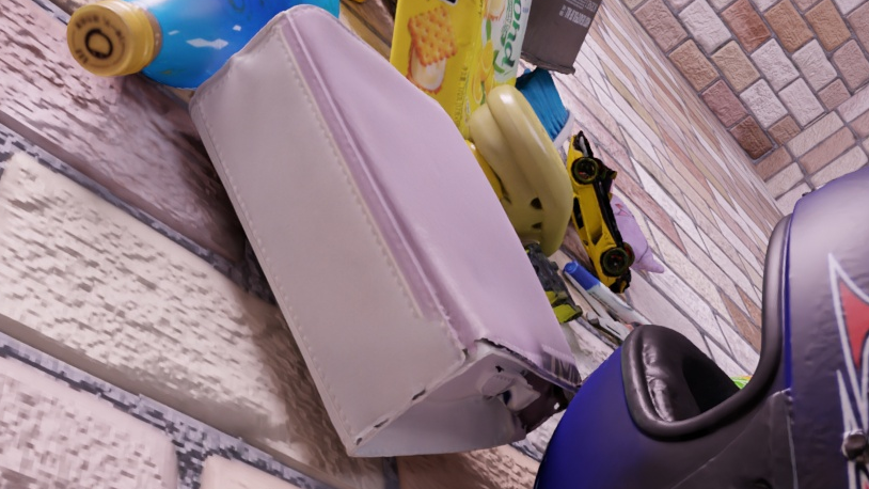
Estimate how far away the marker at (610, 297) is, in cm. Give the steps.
Edges: (566, 263), (639, 324)
True size parallel to the image plane: about 8.6 cm
Size in pixels = sqrt((639 - 566)^2 + (324 - 263)^2) = 95 px
Focal length: about 980 px
Distance from the camera = focal length * true size / size in pixels = 980 * 8.6 / 95 = 88.7 cm
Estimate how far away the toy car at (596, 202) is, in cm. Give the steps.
Edges: (579, 131), (615, 293)
True size parallel to the image plane: about 15.3 cm
Size in pixels = sqrt((615 - 579)^2 + (293 - 131)^2) = 166 px
Distance from the camera = focal length * true size / size in pixels = 980 * 15.3 / 166 = 90.3 cm
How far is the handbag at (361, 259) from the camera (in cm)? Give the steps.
Edges: (278, 15), (480, 450)
True size parallel to the image plane: about 23.3 cm
Size in pixels = sqrt((480 - 278)^2 + (450 - 15)^2) = 480 px
Distance from the camera = focal length * true size / size in pixels = 980 * 23.3 / 480 = 47.6 cm
